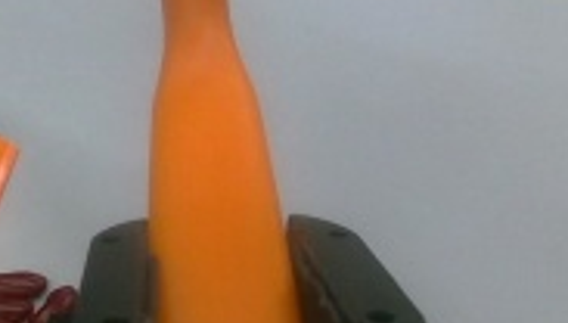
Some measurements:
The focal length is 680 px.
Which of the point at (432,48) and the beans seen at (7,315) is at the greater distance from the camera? The point at (432,48).
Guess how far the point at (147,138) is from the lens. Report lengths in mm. It's roughly 228mm from the lens.
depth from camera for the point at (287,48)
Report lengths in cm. 28.7cm, roughly.
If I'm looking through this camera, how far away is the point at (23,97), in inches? Roughly 9.3in from the viewpoint.
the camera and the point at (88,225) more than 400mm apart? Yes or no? No.
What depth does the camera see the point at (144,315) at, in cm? Roughly 7.7cm from the viewpoint.
